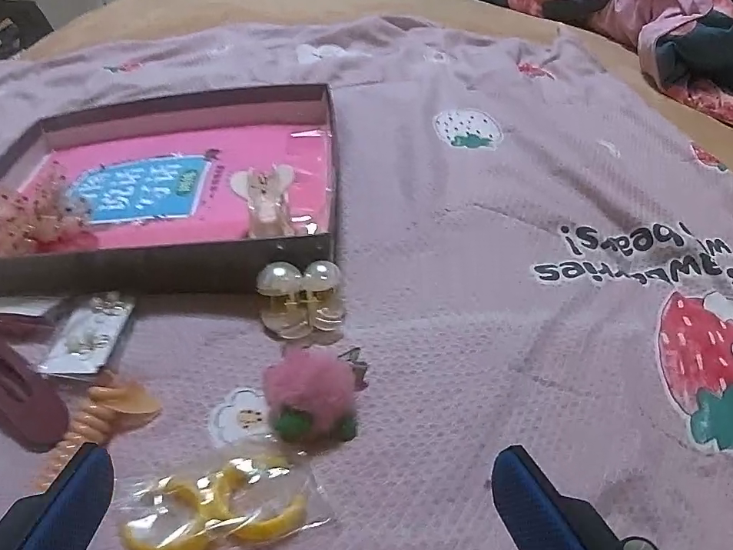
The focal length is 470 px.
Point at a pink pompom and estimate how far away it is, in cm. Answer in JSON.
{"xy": [309, 381], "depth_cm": 18.8}
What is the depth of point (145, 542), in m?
0.16
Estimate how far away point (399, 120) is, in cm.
37.7
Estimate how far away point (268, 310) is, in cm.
25.1
